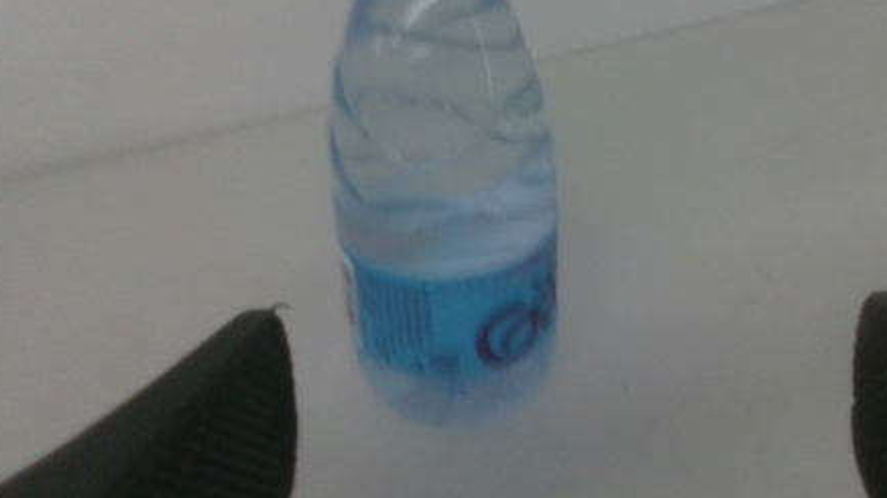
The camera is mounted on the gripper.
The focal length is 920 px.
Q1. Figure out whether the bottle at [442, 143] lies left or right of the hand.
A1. Left, judging by the image.

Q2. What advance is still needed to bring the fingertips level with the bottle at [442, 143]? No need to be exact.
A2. The bottle at [442, 143] is 5 in ahead.

